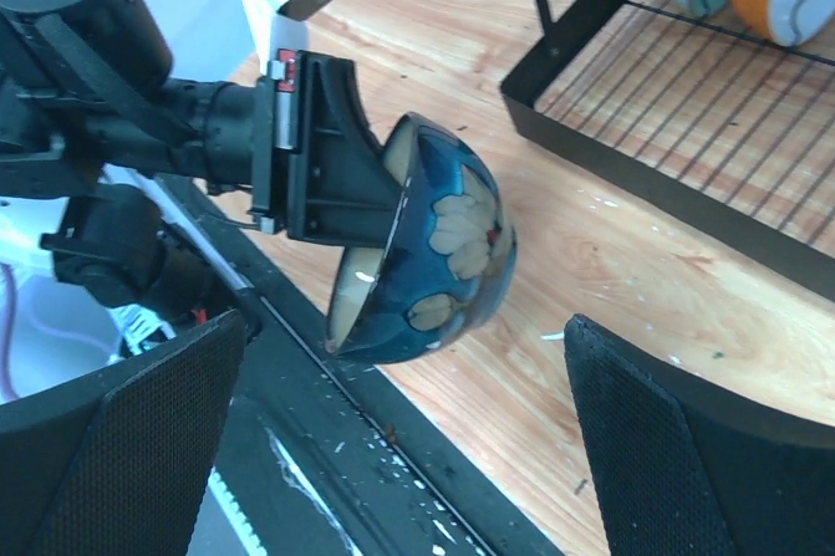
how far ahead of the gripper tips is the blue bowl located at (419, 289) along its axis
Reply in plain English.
The fingertips would come level with the blue bowl located at (419, 289) after a forward move of 4.3 centimeters.
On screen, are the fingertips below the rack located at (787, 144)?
Yes.
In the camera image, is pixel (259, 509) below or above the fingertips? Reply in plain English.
Pixel (259, 509) appears below the fingertips in the camera image.
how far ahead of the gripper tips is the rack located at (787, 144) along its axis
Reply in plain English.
The fingertips would come level with the rack located at (787, 144) after a forward move of 21.9 centimeters.
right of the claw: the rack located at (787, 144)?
Yes.
